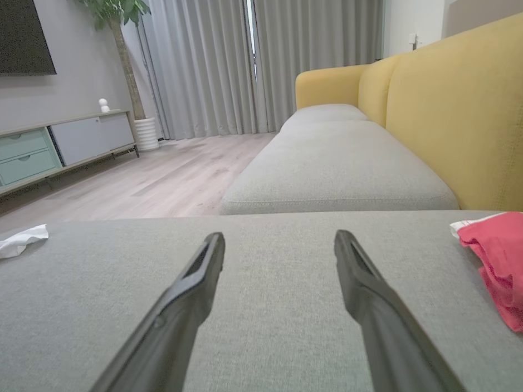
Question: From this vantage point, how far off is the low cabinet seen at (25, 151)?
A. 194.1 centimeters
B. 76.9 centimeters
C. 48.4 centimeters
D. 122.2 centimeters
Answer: A

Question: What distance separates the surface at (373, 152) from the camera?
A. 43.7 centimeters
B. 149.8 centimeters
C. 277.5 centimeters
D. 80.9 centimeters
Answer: D

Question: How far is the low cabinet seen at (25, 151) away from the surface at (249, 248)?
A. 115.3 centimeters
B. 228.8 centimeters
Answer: B

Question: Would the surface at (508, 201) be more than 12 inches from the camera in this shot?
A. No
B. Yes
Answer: B

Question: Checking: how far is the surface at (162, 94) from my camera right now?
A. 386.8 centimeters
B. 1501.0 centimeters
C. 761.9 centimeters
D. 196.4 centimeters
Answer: A

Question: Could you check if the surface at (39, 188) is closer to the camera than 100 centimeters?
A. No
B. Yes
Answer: A

